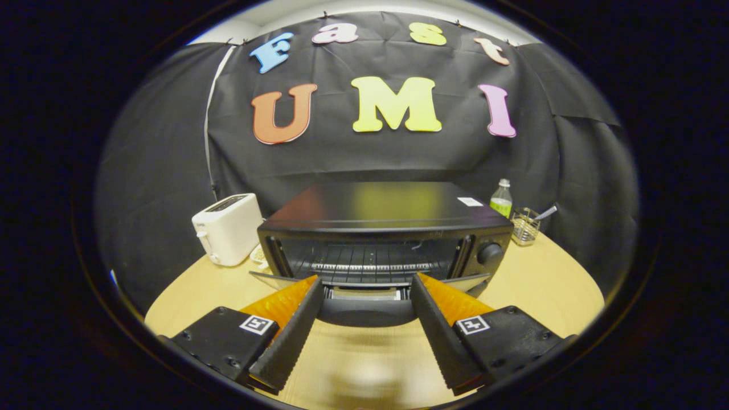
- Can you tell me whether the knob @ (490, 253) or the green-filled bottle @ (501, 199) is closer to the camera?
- the knob
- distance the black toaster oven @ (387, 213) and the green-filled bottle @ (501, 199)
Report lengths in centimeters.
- 33.4cm
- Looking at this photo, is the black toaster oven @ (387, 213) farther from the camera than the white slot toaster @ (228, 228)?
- no
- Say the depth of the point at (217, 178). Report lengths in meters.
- 0.670m
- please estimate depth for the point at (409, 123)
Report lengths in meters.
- 0.619m
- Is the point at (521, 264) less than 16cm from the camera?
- no
